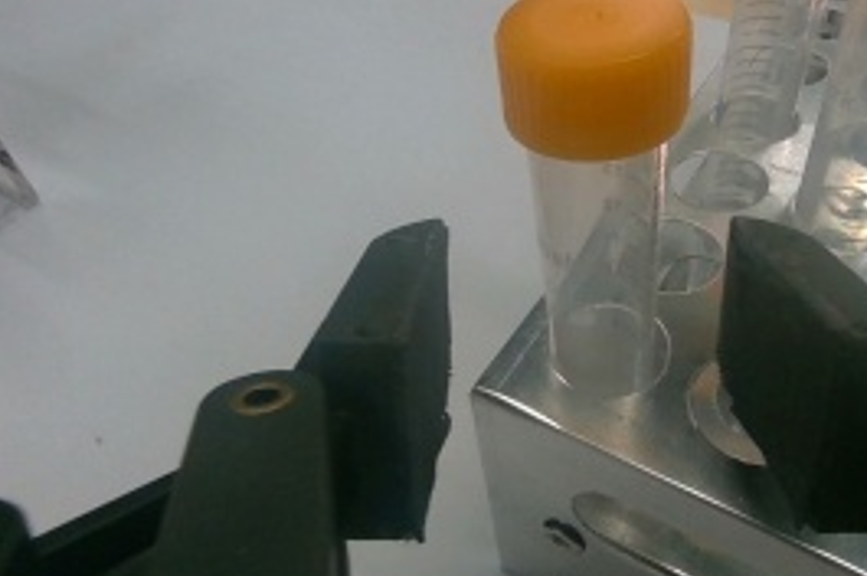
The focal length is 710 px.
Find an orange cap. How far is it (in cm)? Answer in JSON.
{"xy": [590, 40], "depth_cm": 7.1}
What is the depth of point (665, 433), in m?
0.10
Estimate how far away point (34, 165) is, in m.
0.27
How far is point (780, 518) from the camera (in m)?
0.09
